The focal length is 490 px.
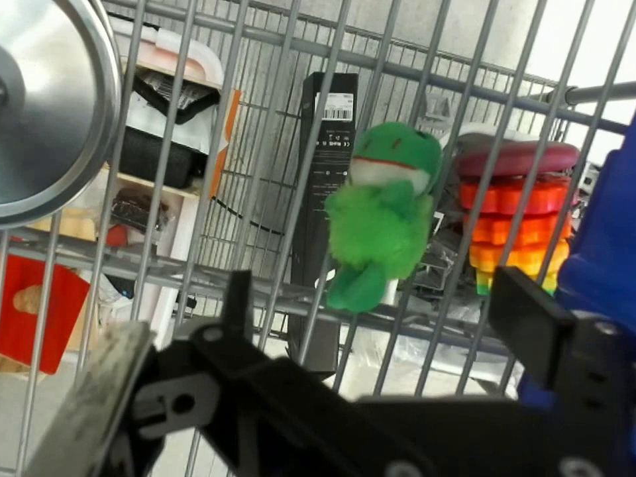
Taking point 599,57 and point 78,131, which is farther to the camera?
point 599,57

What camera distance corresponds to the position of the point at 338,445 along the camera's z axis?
75mm

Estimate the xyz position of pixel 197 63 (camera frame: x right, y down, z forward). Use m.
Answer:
(-0.153, -0.223, 0.611)

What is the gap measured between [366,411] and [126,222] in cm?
58.1

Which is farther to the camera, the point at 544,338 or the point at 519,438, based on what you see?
the point at 544,338

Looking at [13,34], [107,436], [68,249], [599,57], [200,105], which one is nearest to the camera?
[107,436]

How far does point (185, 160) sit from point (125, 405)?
0.52 meters

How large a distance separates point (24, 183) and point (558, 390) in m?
0.18

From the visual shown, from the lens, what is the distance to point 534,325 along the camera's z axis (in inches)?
5.44

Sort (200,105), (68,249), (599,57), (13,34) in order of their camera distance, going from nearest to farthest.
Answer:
1. (13,34)
2. (68,249)
3. (200,105)
4. (599,57)

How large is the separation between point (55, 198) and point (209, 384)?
10.8 centimetres

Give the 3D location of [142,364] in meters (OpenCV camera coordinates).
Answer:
(-0.037, 0.027, 0.101)

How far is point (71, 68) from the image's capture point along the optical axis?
172 mm

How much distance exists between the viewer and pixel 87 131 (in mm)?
176

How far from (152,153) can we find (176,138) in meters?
0.04

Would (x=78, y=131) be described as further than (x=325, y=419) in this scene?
Yes

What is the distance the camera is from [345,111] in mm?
699

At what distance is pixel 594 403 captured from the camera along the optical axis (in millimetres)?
91

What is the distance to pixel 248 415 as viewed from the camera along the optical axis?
0.10m

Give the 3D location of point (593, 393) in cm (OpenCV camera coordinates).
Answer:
(5.1, 2.9, 9.3)

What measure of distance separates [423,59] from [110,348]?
865mm

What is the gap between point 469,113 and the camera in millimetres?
870

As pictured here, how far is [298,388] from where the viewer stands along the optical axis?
9.0 cm
